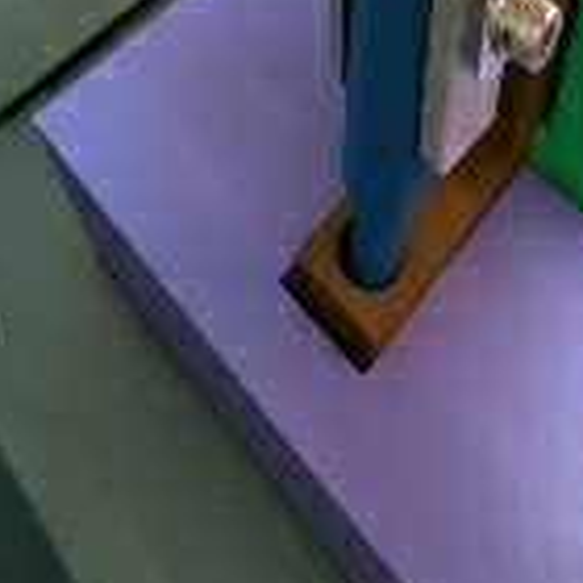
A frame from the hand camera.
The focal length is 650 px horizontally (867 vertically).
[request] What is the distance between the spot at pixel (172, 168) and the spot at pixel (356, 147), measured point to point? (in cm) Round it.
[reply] 8 centimetres.
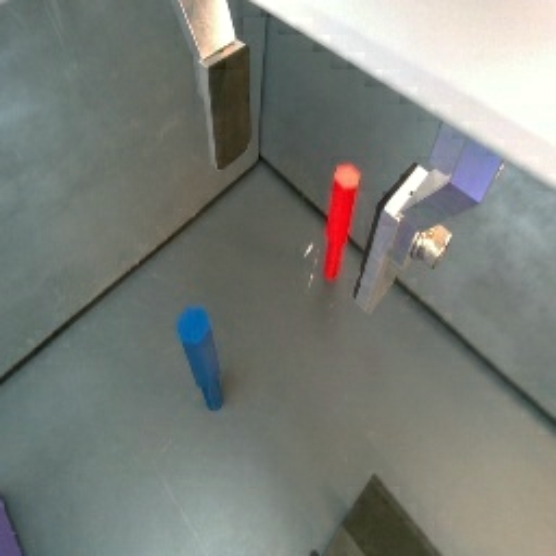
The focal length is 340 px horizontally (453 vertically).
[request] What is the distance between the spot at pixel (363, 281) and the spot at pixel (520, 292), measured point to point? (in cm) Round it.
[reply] 23 centimetres.
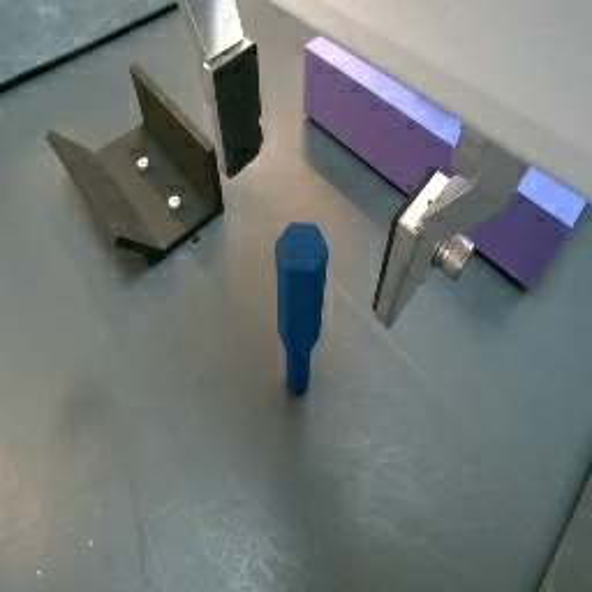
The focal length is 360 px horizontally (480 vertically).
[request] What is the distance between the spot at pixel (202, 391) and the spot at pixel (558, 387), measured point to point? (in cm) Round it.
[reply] 23 centimetres.
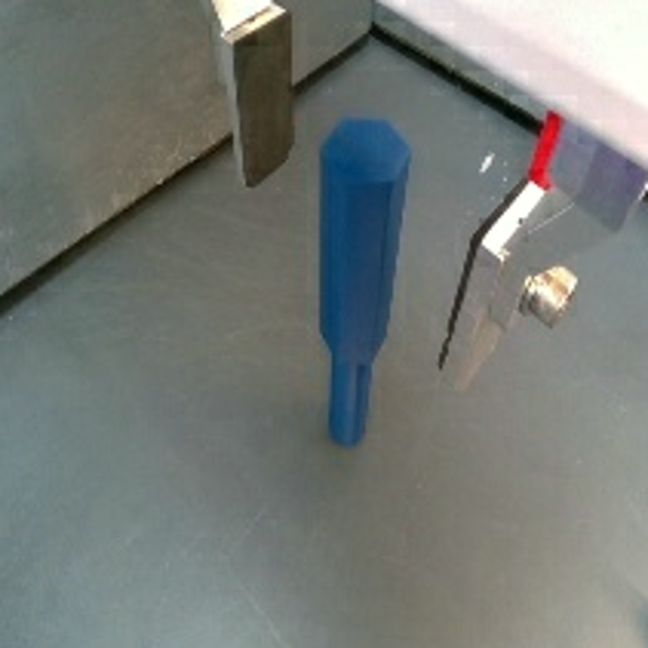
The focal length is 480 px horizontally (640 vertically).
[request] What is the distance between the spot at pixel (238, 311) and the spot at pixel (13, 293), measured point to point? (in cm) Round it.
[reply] 11 centimetres.
